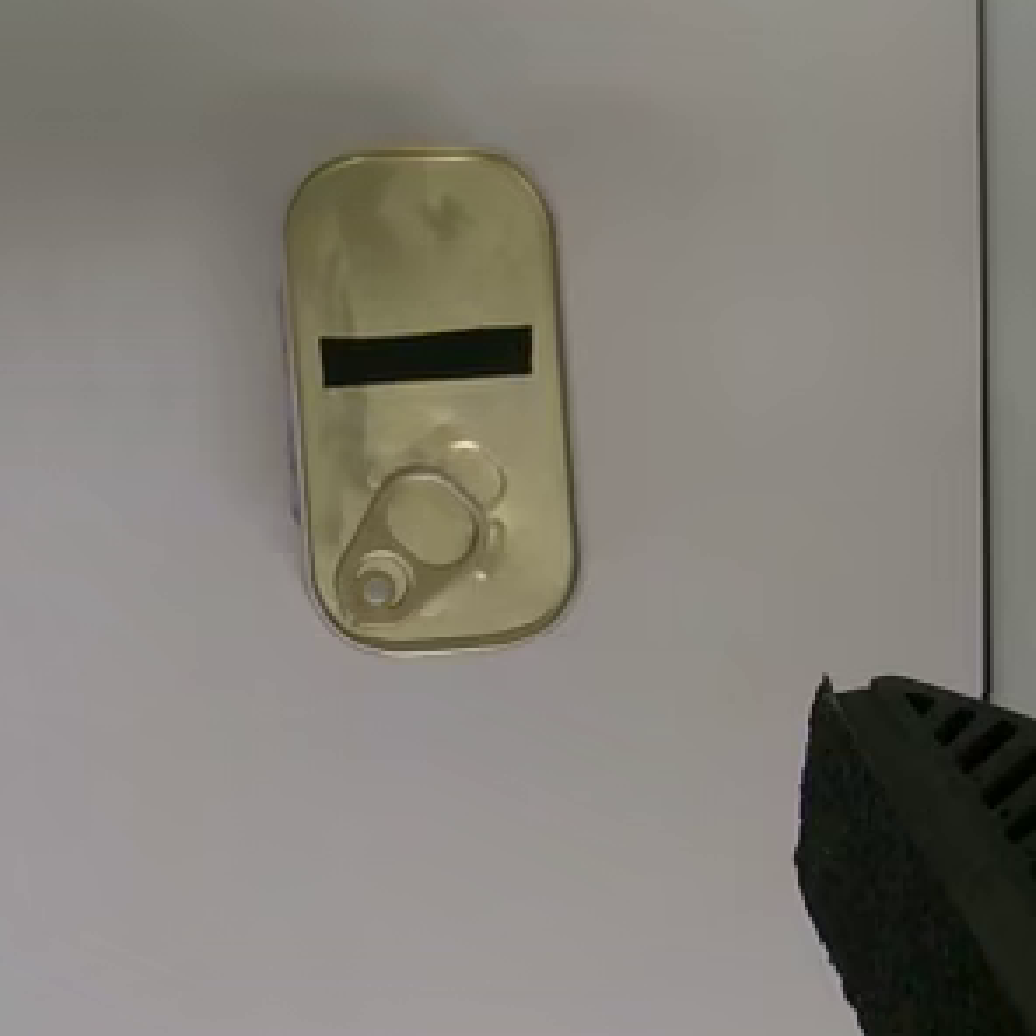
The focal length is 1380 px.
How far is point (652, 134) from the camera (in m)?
0.331
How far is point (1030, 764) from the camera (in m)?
0.099
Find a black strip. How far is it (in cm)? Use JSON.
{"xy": [470, 355], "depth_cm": 27.7}
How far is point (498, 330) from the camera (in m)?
0.277
